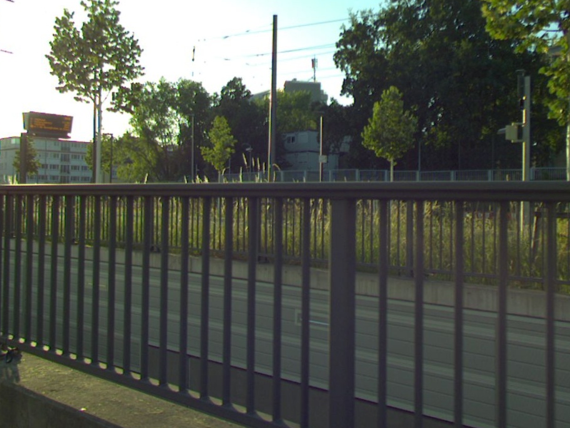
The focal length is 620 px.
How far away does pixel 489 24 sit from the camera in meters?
8.21

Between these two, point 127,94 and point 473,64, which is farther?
point 473,64

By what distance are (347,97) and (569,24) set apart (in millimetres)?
43416

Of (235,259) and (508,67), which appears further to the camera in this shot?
(508,67)

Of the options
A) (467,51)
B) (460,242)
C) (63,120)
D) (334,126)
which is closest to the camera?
(460,242)

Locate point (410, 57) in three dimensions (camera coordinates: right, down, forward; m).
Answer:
(11.52, -14.03, 57.89)

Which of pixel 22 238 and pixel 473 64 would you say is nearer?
pixel 22 238

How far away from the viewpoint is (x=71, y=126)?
68.0ft

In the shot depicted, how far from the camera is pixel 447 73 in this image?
4650 cm

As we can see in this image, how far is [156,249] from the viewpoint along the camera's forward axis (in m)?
10.7

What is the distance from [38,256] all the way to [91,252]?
72.3 inches

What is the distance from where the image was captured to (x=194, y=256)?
1009 cm

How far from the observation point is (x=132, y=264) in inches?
429

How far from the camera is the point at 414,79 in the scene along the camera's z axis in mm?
47746

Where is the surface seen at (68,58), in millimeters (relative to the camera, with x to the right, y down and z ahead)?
(-4880, -3394, 13587)

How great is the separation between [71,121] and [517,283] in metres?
16.5

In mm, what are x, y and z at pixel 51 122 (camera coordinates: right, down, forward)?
(-7722, -2930, 20018)

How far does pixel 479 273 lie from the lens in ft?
27.8

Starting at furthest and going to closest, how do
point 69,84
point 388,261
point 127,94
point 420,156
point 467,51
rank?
point 420,156 > point 467,51 > point 127,94 > point 69,84 > point 388,261

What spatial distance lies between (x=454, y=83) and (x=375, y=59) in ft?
26.0

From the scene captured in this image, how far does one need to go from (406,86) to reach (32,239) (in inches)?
1565

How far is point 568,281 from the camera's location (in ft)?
26.6

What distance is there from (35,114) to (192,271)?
40.0 feet
